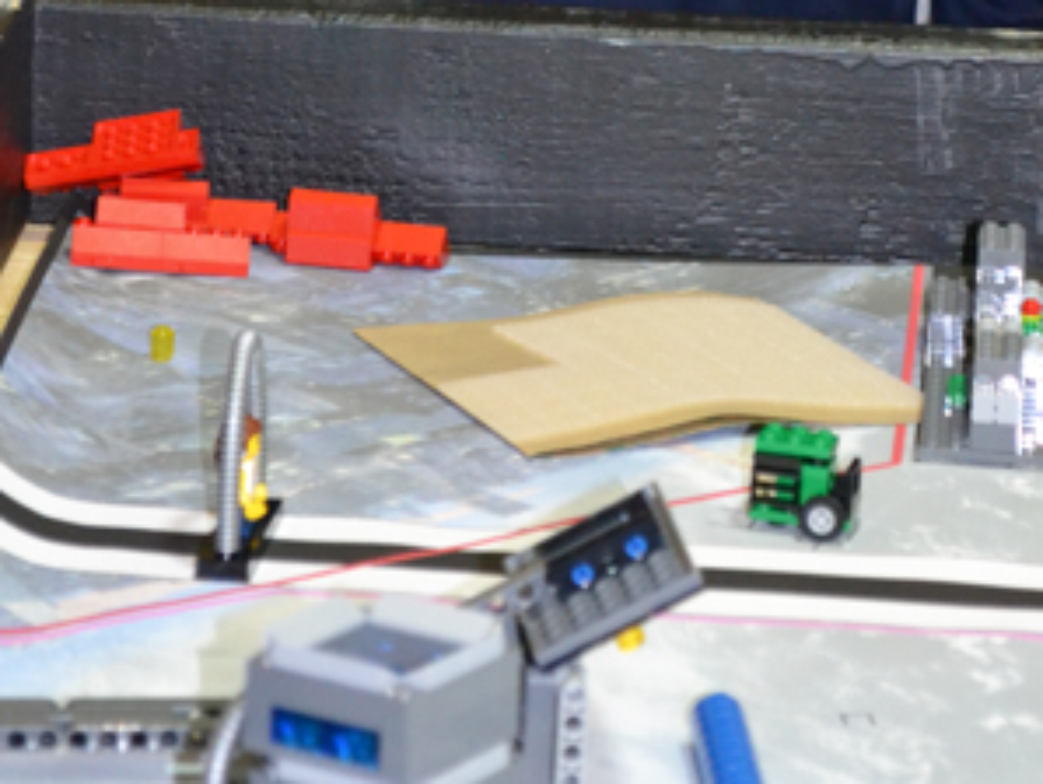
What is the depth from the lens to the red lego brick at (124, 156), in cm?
168.1
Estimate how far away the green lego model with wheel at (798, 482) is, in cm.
151.7
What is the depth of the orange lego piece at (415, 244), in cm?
167.3
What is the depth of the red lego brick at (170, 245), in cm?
165.9
